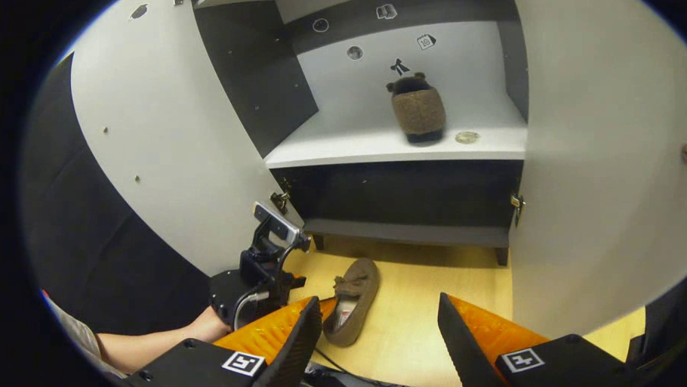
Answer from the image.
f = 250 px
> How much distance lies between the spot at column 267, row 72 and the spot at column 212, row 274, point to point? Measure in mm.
I get 489 mm.
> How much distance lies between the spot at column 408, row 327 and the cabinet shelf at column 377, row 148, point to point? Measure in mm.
I get 392 mm.
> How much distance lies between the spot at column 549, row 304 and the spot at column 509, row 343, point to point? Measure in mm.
I get 151 mm.
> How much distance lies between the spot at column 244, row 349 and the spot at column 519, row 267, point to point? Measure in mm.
I get 355 mm.
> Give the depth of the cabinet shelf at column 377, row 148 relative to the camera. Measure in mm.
Approximately 356 mm.
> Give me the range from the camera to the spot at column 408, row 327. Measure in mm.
Its depth is about 401 mm.
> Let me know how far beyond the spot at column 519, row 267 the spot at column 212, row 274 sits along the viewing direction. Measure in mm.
The gap is 112 mm.
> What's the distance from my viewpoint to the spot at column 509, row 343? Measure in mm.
64 mm, roughly.
